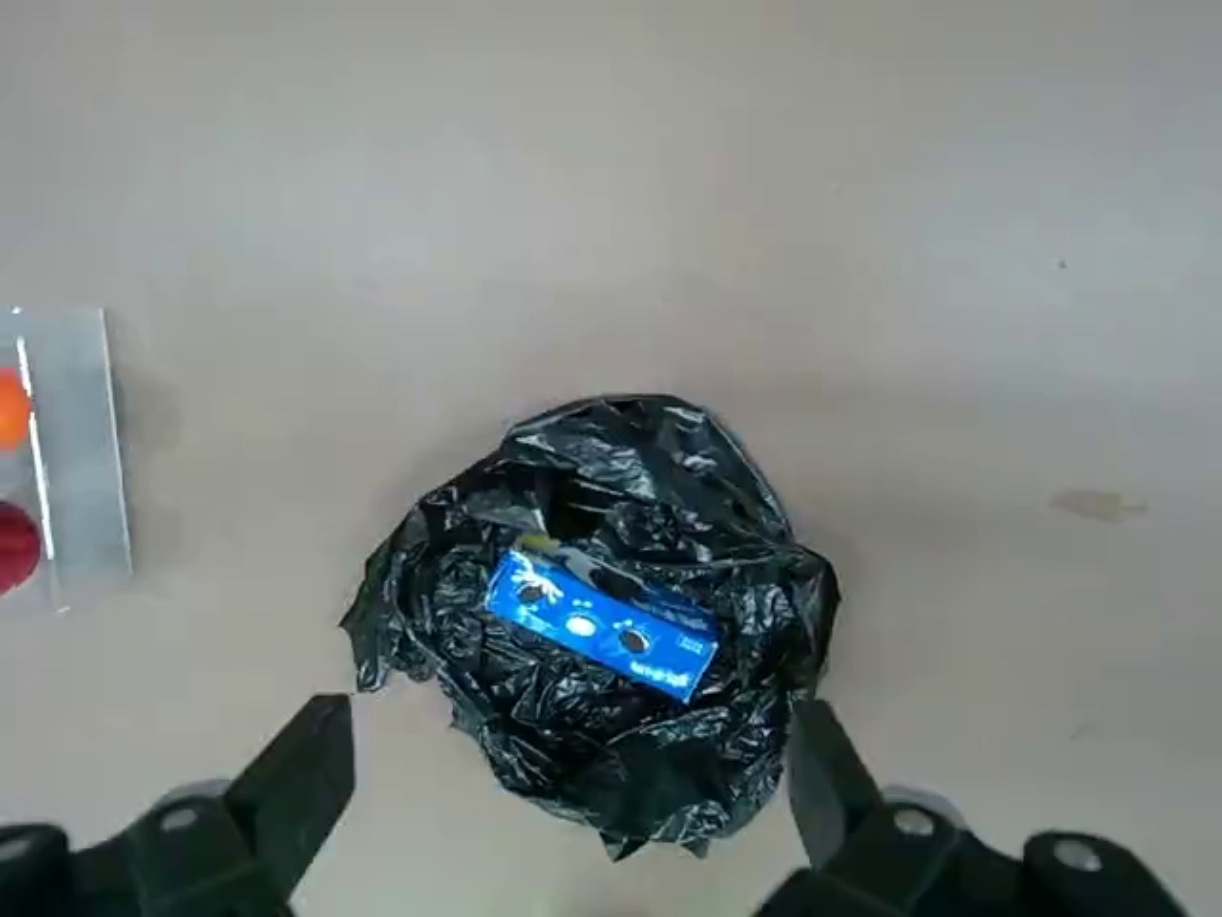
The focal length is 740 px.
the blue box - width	7cm.
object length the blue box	18cm.
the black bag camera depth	50cm.
